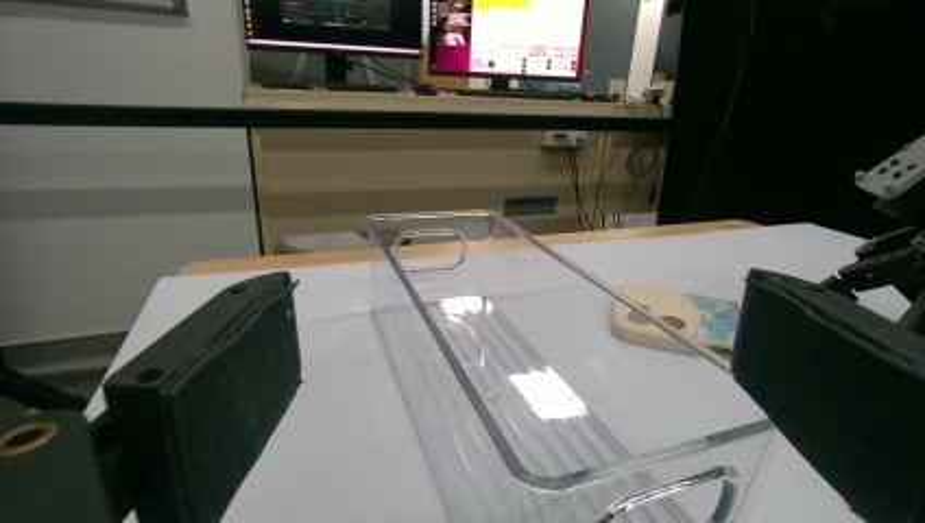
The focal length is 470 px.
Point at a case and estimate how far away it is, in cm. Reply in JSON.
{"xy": [583, 428], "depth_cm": 24.5}
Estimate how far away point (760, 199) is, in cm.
156.4
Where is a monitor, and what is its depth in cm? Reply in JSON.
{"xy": [502, 40], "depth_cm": 180.4}
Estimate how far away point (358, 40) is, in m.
1.681
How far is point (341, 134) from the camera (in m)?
1.403
